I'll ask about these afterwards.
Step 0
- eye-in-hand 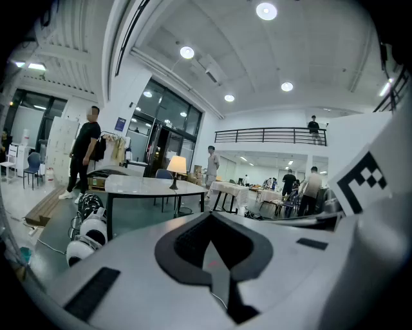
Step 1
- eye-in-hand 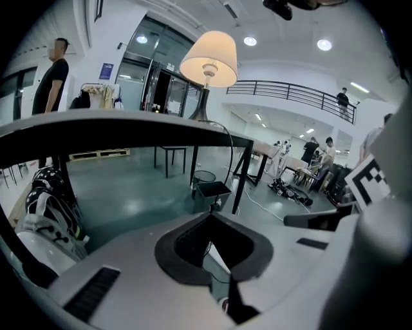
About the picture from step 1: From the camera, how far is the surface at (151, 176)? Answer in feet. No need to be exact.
4 ft, roughly.
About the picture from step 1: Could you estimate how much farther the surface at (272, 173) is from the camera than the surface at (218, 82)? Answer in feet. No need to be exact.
Close to 3 ft.
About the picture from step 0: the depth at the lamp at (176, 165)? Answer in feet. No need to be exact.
It's 3 ft away.
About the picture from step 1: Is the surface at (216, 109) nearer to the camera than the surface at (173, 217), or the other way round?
The surface at (173, 217) is closer to the camera.
